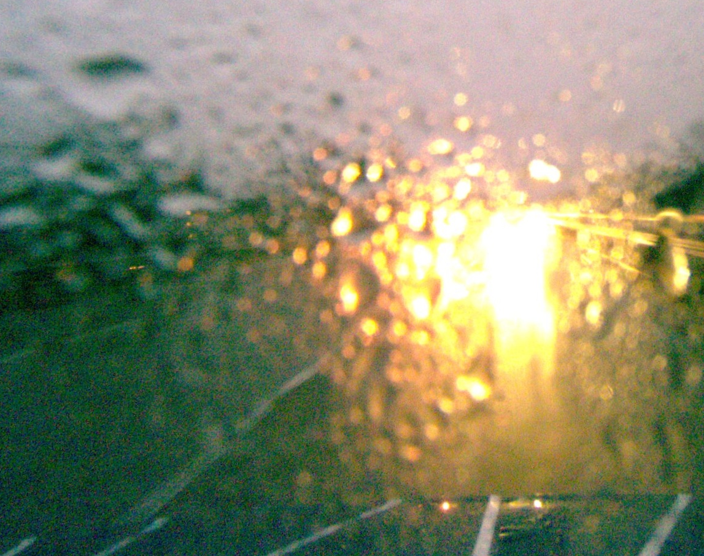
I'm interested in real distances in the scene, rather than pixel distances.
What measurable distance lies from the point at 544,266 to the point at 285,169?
102ft

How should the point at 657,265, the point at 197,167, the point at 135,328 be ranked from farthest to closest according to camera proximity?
the point at 197,167, the point at 657,265, the point at 135,328

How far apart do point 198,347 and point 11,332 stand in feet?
14.9

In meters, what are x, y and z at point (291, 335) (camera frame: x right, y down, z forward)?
(-0.76, 0.79, 8.69)

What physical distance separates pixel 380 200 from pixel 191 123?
128 ft

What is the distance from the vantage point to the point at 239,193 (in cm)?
4901

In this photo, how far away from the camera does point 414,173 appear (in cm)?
6071

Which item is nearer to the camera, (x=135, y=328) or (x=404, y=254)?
(x=135, y=328)

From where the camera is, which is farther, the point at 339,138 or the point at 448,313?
the point at 339,138

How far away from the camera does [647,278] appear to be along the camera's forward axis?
1062cm

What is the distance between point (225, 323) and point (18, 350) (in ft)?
8.56

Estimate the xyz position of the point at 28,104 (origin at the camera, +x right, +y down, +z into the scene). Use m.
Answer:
(-10.49, -6.03, 21.91)

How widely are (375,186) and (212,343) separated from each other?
49.0 meters

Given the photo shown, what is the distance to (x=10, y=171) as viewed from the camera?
24778mm

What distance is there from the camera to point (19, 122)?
24331mm

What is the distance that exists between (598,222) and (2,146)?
23298 mm

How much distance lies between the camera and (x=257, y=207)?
47.5 m

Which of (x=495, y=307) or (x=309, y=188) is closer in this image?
(x=495, y=307)

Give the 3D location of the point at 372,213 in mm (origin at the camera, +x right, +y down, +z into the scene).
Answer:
(2309, -6188, 54063)

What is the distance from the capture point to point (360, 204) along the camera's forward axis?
5341 cm

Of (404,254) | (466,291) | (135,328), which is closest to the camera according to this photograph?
(135,328)

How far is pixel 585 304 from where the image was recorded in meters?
8.78

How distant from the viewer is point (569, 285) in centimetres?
1129
